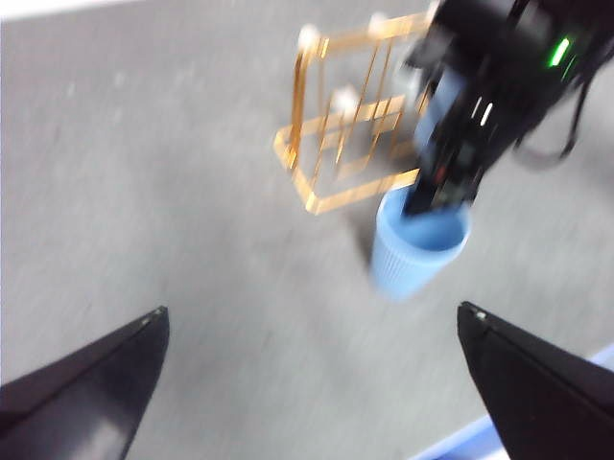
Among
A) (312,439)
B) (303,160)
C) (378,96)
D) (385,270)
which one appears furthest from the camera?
(378,96)

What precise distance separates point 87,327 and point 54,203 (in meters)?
0.163

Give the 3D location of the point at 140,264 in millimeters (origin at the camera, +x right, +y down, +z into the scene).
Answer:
(-186, 36, 467)

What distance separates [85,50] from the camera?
0.647 m

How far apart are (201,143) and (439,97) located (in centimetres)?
31.5

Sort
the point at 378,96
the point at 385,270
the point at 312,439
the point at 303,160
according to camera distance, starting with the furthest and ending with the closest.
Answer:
1. the point at 378,96
2. the point at 303,160
3. the point at 385,270
4. the point at 312,439

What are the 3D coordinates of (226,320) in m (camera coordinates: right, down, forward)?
(-0.088, 0.091, 0.441)

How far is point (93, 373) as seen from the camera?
9.3 cm

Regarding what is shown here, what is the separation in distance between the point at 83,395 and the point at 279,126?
536 mm

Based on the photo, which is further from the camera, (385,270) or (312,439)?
(385,270)

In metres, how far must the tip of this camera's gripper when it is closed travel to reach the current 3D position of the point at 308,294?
0.334

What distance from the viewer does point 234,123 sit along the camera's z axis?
0.593 m

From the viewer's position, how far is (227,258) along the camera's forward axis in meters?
0.480

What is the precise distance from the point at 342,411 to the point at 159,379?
0.565 ft

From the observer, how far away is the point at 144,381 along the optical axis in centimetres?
11.4

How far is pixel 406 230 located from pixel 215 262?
20.9 cm

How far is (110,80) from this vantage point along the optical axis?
616 millimetres

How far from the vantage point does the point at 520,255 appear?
513 millimetres

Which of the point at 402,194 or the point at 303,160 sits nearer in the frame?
the point at 402,194

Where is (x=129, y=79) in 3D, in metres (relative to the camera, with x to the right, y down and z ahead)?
(-0.261, -0.216, 0.622)

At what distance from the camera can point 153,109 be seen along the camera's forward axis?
594 millimetres

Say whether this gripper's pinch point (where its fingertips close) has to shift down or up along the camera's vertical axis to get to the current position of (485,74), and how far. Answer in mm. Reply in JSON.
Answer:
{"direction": "up", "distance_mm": 140}

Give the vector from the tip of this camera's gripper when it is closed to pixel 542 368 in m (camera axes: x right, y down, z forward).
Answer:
(0.048, 0.002, -0.041)

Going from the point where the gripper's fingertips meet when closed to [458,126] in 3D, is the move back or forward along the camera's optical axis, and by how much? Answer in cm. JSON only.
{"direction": "forward", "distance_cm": 21.5}

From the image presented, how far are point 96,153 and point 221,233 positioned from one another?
19.7cm

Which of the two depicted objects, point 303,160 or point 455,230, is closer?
point 455,230

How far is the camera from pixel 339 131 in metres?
0.594
